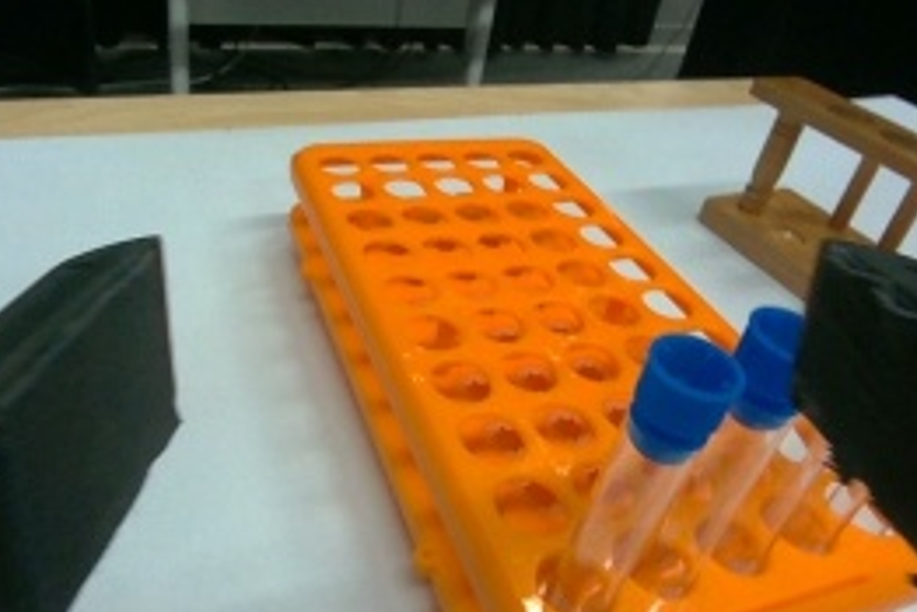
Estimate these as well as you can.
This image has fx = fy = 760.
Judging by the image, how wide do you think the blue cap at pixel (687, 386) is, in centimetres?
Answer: 1.4 centimetres.
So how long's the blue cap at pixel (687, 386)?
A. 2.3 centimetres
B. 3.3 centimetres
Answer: A.
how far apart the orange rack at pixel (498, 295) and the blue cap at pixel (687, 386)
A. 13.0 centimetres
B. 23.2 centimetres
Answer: A.
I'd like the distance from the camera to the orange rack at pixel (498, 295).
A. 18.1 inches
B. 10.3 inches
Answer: B.
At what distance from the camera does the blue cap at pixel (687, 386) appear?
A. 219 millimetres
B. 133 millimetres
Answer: B.
